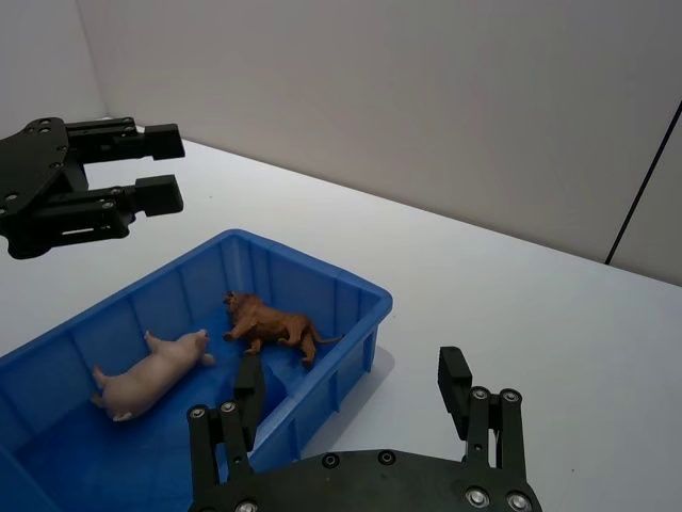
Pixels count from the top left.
Need depth of the surface at (448,127) from the camera. In centimetres, please. Round it. Don't use digits. Answer: fifty-three centimetres
Find the blue box and give the pixel. Answer: (321,289)
Is the surface at (460,405) farther from the camera than the surface at (594,435), or is it the other way around? Answer: the surface at (594,435)
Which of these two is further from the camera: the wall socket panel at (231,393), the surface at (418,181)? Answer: not in view
